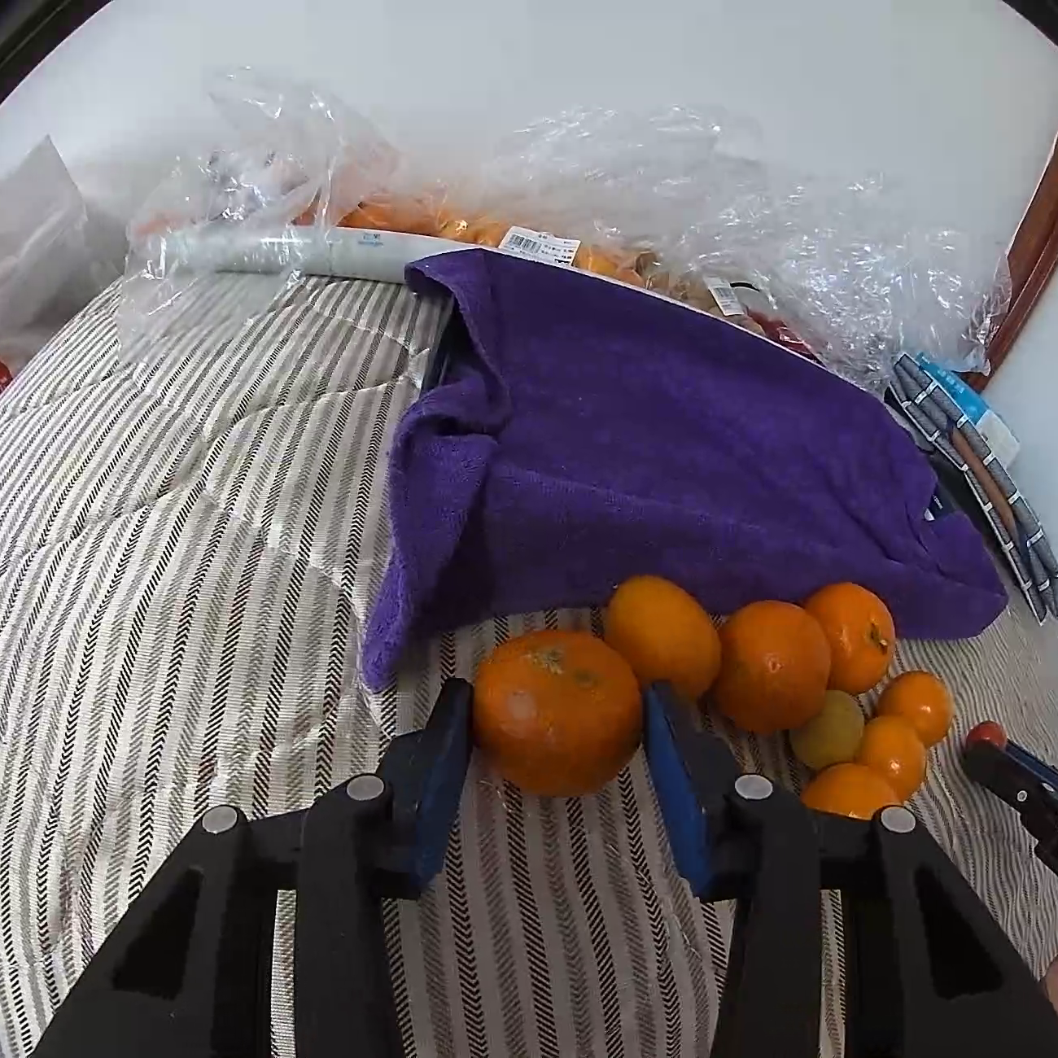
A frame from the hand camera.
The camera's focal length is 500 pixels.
Measure the width of the large orange seen at x=558, y=706 from the image.
1.5 in.
What is the distance between the large orange seen at x=558, y=706 and the purple towel seen at x=608, y=435, measured point to point?
5.8 in.
When you look at this picture and think about how far things are from the camera, which would you say is nearer, the large orange seen at x=558, y=706 or the purple towel?
The large orange.
